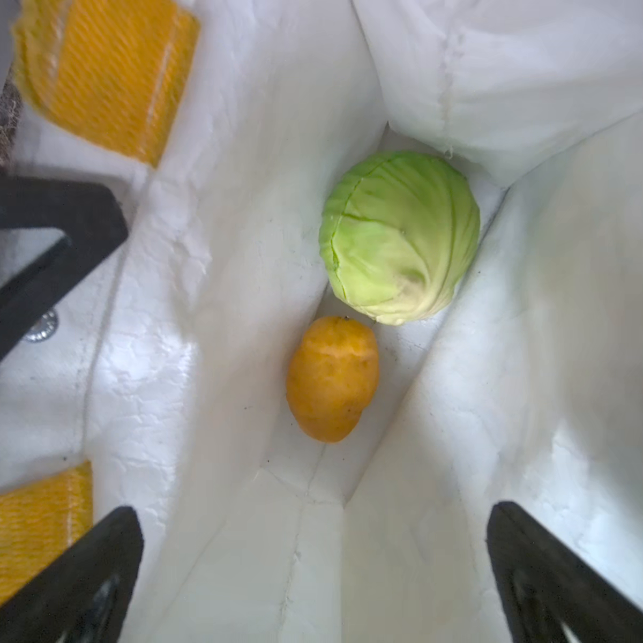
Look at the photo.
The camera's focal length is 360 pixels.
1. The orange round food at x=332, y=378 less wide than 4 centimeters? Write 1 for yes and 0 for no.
0
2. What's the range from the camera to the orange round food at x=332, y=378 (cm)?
23.8
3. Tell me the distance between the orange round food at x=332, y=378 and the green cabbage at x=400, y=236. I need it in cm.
9.7
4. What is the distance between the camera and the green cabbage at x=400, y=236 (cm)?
19.2
